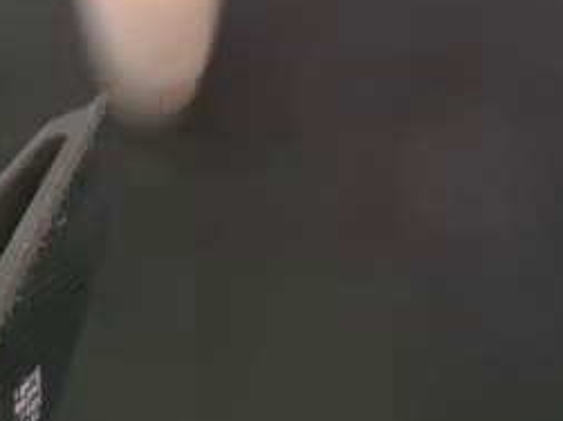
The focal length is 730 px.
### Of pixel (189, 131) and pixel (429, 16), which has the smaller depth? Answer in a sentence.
The nearer to the camera, of pixel (189, 131) and pixel (429, 16), is pixel (189, 131).

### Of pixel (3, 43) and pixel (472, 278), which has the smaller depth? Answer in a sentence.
The nearer to the camera, of pixel (3, 43) and pixel (472, 278), is pixel (472, 278).

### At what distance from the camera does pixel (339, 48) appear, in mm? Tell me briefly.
The distance from the camera to pixel (339, 48) is 451 mm.

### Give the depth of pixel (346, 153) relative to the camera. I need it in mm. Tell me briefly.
In camera coordinates, pixel (346, 153) has a depth of 397 mm.

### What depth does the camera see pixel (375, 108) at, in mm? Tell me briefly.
By my estimate, pixel (375, 108) is 419 mm from the camera.

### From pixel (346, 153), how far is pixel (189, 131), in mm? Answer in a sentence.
A string stretched from pixel (346, 153) to pixel (189, 131) would measure 86 mm.

